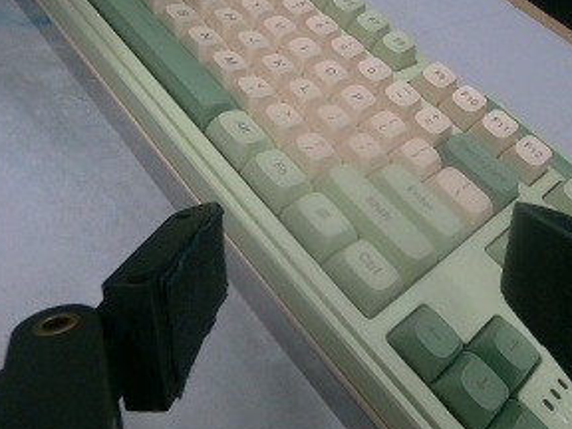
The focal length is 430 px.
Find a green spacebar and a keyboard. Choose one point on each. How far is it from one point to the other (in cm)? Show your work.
Green spacebar: pixel (193, 86), depth ≈ 17.0 cm
Keyboard: pixel (368, 165), depth ≈ 16.8 cm
Gap in the image plane ≈ 7.6 cm
Depth gap = 17.0 - 16.8 = 0.2 cm
Total distance = √(gap in the image plane² + depth gap²) = √(7.6² + 0.2²) = 7.6 cm
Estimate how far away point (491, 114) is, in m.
0.198
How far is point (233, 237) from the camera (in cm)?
15.6
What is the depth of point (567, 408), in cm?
13.4
